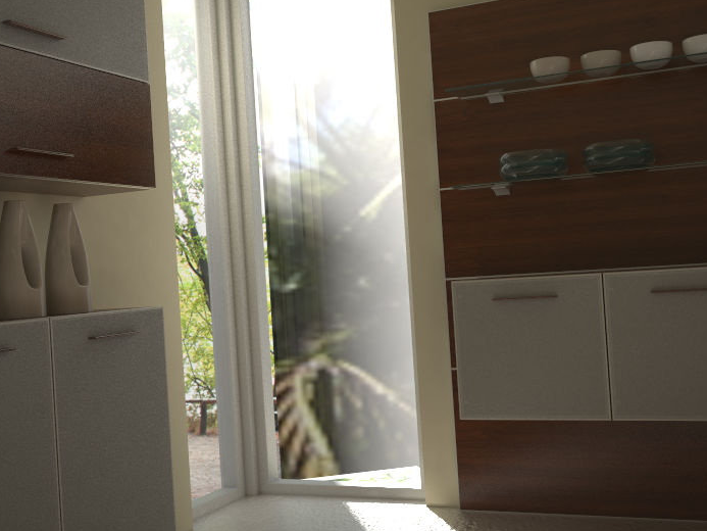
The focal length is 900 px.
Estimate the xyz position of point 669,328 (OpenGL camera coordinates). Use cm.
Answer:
(118, -23, -334)

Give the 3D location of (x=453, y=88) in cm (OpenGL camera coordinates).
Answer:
(45, 80, -404)

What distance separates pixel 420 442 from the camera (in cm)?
429

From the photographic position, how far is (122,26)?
10.8 feet

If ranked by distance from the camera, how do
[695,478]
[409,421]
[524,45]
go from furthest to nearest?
[409,421] → [524,45] → [695,478]

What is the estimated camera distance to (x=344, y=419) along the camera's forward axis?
4.48 metres

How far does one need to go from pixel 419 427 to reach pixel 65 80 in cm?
226

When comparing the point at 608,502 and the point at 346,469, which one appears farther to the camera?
the point at 346,469

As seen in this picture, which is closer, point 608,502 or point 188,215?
point 608,502

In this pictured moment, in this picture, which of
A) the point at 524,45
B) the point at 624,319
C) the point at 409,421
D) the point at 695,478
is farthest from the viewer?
the point at 409,421

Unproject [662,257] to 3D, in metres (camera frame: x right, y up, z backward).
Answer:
(1.27, 0.03, -3.67)

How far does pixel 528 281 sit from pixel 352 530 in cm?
132

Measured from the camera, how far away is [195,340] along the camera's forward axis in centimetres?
437

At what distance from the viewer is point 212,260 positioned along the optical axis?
14.9ft

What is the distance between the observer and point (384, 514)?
4.10 metres

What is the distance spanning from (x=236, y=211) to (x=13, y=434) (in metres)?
2.10

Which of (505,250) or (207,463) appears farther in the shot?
(207,463)

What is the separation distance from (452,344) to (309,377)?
0.85 meters

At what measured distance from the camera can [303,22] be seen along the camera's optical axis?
4537mm

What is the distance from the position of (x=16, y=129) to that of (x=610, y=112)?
7.61 feet

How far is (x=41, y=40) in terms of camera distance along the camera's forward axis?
2.93 metres

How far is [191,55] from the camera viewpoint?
4474 millimetres

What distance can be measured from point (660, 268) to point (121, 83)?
220 centimetres
